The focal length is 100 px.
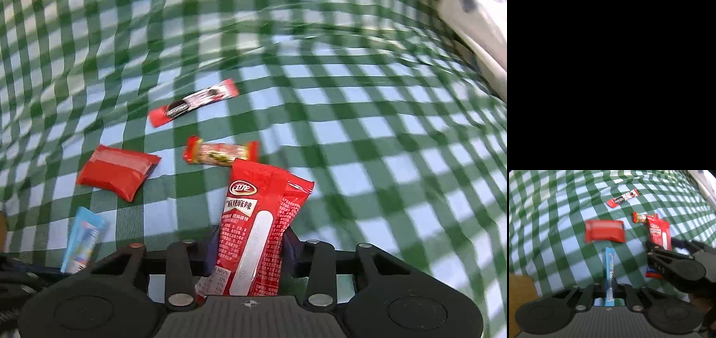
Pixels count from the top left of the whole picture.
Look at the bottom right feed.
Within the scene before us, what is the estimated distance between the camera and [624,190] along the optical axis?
0.691 feet

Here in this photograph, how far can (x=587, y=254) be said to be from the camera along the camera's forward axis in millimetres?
170

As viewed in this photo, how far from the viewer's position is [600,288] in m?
0.097

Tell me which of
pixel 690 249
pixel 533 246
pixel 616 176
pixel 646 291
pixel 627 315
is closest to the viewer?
pixel 627 315

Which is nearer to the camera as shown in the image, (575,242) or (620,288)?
(620,288)

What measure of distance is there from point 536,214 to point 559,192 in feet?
0.289

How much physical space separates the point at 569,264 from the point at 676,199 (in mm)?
379

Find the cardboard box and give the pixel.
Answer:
(520,292)

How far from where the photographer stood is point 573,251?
0.557ft

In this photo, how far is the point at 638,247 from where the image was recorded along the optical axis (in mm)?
178

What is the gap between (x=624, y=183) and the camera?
0.719ft

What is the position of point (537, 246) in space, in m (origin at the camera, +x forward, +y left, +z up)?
(0.168, 0.161, 0.022)

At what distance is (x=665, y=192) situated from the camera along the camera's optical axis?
0.230m

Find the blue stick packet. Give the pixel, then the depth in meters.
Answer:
(610, 268), 0.148 meters

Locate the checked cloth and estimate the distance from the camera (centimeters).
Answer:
(560,208), 19.1 centimeters

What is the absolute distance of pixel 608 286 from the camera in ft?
0.448

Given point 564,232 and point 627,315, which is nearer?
point 627,315

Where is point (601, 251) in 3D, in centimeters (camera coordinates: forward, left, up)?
(17.3, 1.5, 0.9)

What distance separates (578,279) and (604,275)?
47 mm

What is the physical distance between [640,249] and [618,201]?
0.123 meters
